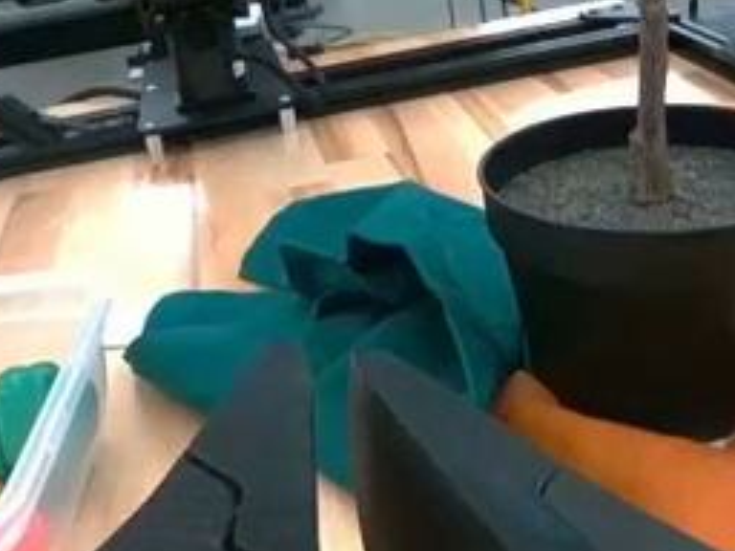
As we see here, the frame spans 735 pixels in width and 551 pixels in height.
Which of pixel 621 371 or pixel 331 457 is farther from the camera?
pixel 621 371

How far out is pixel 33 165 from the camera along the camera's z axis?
0.72 meters

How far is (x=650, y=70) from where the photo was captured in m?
0.33

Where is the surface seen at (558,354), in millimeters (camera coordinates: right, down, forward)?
(69, 29, 363)

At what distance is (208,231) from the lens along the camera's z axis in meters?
0.58

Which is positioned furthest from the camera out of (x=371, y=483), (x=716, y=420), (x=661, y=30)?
(x=716, y=420)

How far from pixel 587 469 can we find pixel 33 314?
236 millimetres

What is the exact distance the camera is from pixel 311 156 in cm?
67.2

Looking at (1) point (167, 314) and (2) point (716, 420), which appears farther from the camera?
(1) point (167, 314)

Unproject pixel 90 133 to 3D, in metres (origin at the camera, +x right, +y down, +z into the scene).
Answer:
(-0.224, -0.114, 0.727)

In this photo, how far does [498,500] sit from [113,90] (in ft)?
2.78

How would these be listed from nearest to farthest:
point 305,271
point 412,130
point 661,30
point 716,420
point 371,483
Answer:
point 371,483, point 661,30, point 716,420, point 305,271, point 412,130

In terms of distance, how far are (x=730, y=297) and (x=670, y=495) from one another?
0.07 metres

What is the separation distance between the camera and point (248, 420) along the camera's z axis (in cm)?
8.4

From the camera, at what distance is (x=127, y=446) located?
399 mm

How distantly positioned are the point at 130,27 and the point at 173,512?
3.466 feet

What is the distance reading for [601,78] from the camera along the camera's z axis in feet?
2.42

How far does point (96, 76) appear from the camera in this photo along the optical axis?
41.37 inches

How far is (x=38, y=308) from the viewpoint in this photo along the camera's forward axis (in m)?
0.40

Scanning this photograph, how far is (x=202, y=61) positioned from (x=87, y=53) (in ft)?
1.28

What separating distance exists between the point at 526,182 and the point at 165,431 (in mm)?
185

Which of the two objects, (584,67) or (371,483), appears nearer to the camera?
(371,483)

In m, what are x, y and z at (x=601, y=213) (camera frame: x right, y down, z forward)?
(0.083, -0.023, 0.353)
